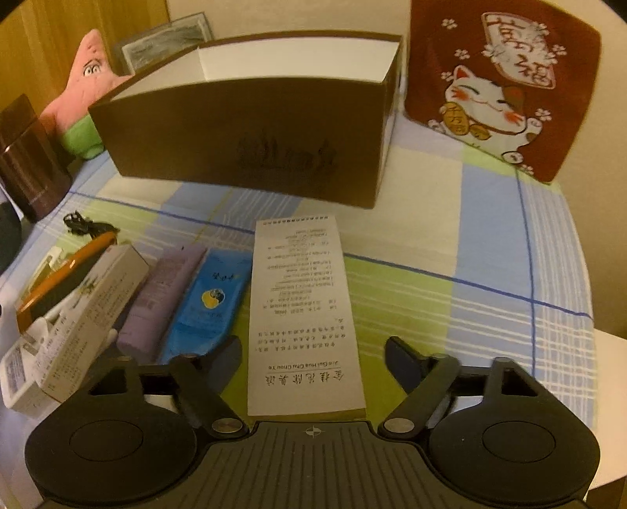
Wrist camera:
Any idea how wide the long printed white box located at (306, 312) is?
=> I'd estimate 6 cm.
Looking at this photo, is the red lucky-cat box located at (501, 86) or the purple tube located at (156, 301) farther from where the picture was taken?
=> The red lucky-cat box is more distant.
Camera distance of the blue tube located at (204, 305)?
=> Roughly 20 cm.
